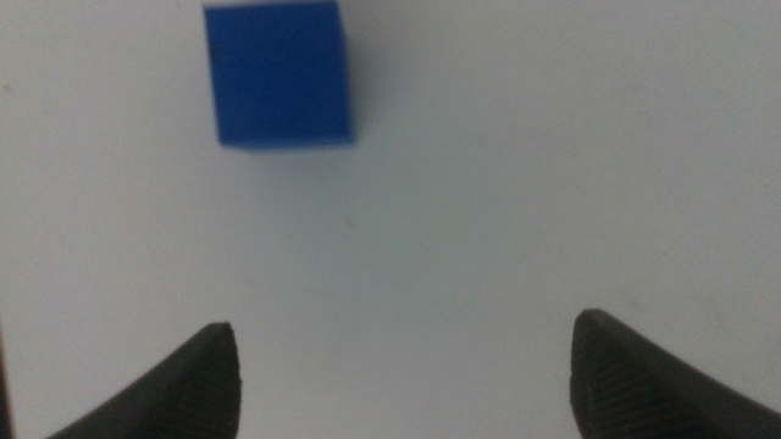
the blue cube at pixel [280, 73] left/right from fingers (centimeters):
left 4
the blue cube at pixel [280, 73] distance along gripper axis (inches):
4
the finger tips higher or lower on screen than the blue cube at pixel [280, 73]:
lower
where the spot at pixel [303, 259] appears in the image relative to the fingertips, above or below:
above
